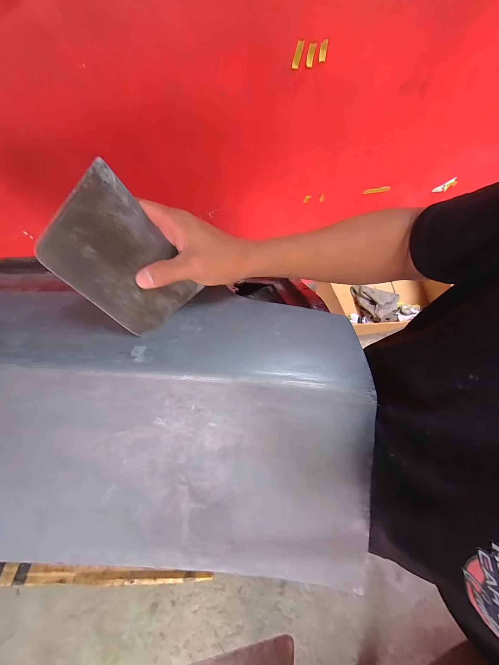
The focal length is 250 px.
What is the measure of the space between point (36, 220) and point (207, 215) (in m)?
0.673

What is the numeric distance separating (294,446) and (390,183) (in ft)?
4.128

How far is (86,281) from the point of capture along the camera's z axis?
22.3cm

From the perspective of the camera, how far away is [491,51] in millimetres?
747

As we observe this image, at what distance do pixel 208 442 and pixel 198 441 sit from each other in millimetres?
11

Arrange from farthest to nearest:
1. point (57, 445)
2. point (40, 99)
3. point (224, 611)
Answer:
1. point (224, 611)
2. point (40, 99)
3. point (57, 445)

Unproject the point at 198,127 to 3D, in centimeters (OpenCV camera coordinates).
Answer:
(-17.3, -69.5, 84.3)

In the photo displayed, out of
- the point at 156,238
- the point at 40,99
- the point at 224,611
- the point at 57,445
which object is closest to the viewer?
the point at 156,238

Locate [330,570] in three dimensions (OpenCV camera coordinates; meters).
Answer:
(0.122, 0.360, 0.378)

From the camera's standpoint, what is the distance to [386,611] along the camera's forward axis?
37.69 inches

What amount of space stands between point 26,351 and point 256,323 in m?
0.231

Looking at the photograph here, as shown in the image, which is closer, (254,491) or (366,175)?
(254,491)

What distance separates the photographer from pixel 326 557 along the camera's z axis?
36.5 cm

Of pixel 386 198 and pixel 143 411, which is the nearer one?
pixel 143 411

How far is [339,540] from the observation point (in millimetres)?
351

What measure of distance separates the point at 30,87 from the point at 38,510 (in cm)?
97.2

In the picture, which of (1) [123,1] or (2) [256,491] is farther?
(1) [123,1]

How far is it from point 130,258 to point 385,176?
122.5 cm

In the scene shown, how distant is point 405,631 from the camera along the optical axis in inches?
36.57

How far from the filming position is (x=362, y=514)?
336 millimetres

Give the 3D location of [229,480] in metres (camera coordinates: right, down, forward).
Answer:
(-0.024, 0.178, 0.300)

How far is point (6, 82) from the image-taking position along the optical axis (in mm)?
628

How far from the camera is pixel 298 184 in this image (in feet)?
3.489
